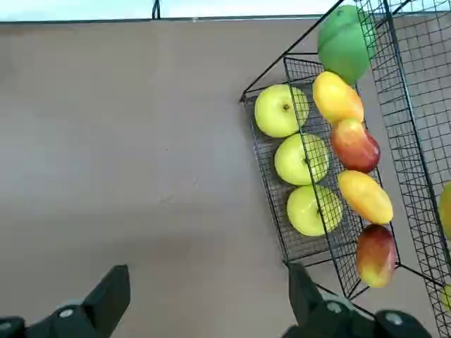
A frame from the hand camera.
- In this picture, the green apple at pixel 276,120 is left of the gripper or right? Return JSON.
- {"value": "right"}
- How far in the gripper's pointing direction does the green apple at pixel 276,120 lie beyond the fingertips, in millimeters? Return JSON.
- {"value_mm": 405}
